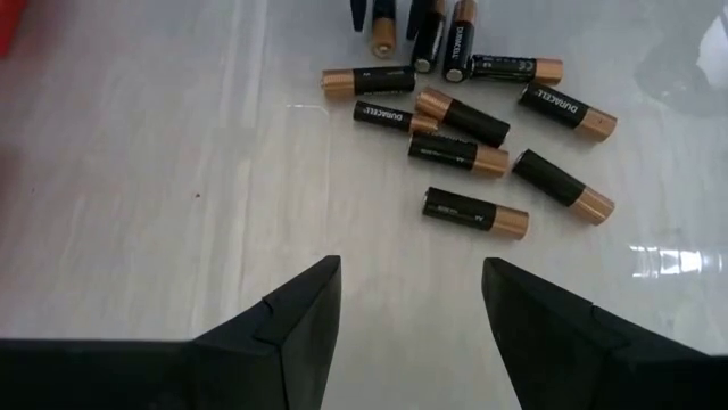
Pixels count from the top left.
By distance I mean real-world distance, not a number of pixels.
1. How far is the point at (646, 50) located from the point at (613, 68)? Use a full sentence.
The real-world distance between the point at (646, 50) and the point at (613, 68) is approximately 27 millimetres.
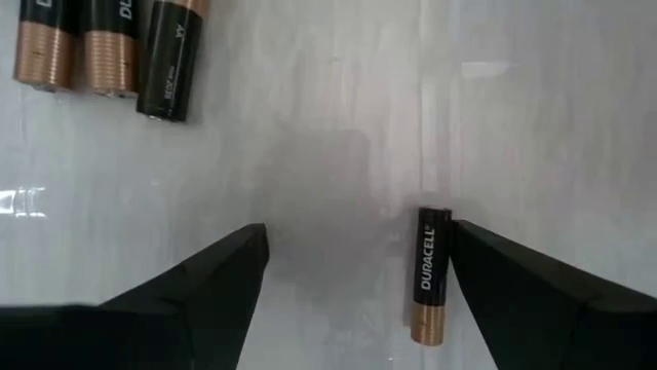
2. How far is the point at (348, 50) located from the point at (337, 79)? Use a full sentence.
The real-world distance between the point at (348, 50) and the point at (337, 79) is approximately 10 millimetres.
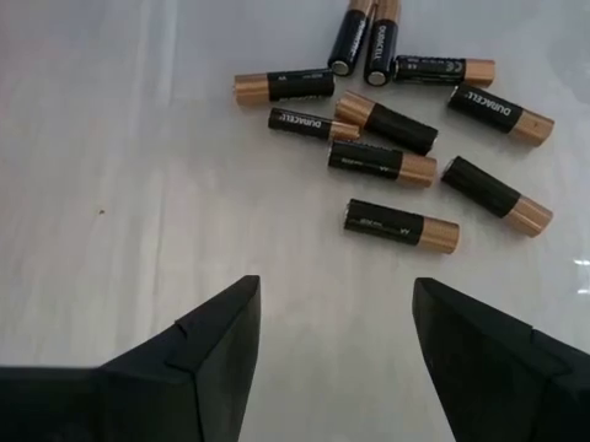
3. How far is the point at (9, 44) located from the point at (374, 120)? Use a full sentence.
The real-world distance between the point at (9, 44) and the point at (374, 120) is approximately 196 millimetres.
